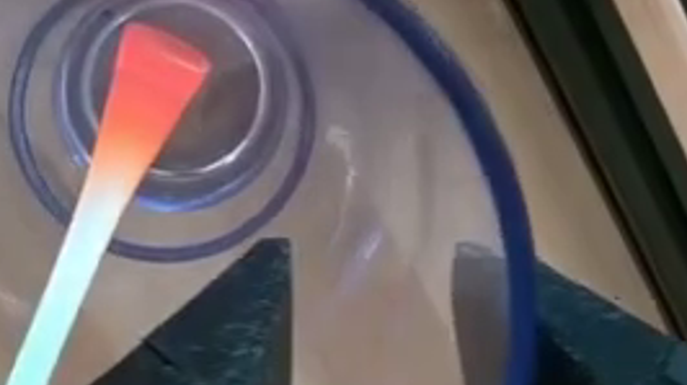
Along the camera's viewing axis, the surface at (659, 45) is 229 mm out.
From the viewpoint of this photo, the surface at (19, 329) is 230 mm away.
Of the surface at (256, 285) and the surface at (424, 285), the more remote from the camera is the surface at (424, 285).
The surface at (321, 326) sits 243 mm from the camera.
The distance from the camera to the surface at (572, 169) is 247 mm.
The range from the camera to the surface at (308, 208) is 233 mm.
